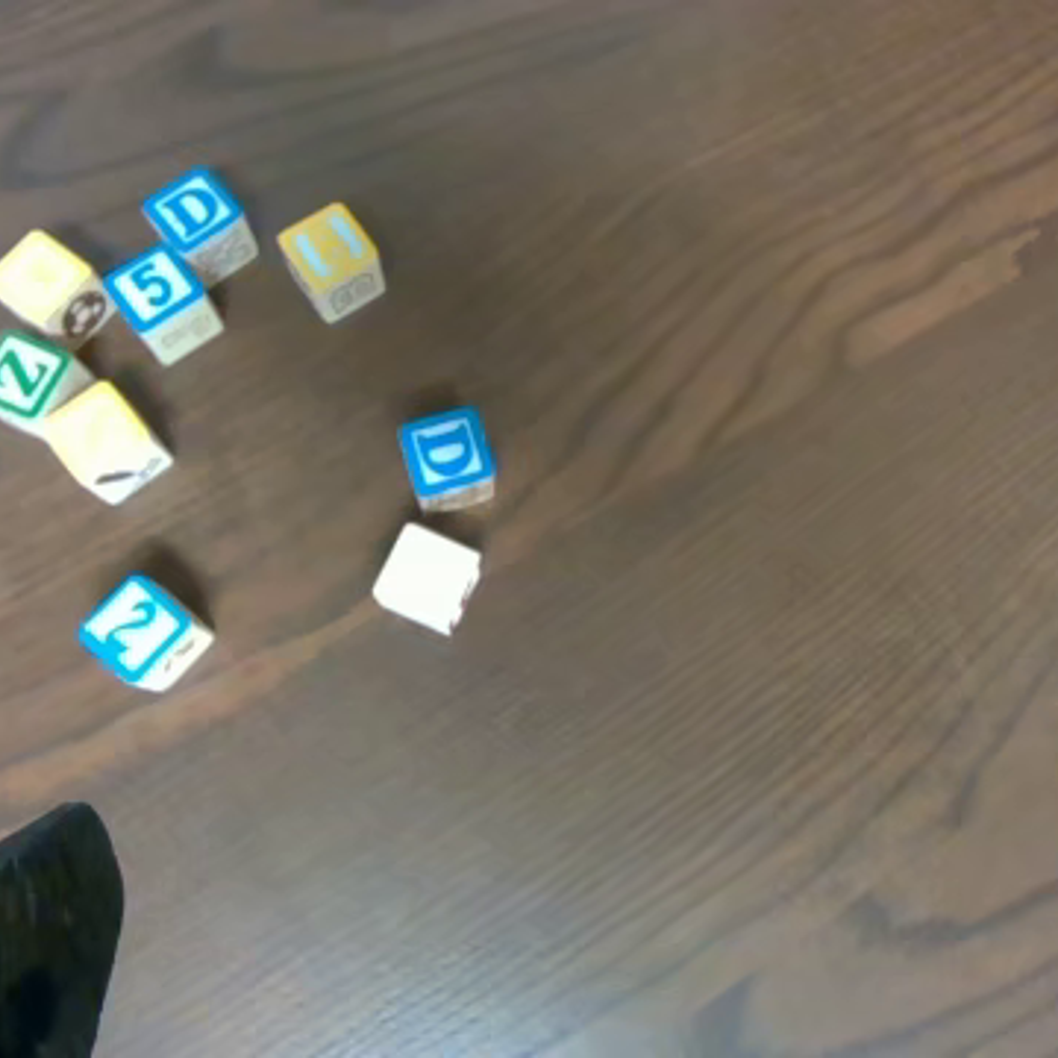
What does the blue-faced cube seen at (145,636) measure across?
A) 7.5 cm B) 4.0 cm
B
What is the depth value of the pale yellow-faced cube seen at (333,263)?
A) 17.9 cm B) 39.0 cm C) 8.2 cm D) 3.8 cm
B
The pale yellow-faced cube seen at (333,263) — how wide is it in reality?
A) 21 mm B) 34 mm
B
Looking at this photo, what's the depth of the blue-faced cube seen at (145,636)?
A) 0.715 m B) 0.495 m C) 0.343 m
C
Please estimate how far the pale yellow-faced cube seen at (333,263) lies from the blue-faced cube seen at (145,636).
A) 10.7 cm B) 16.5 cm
B
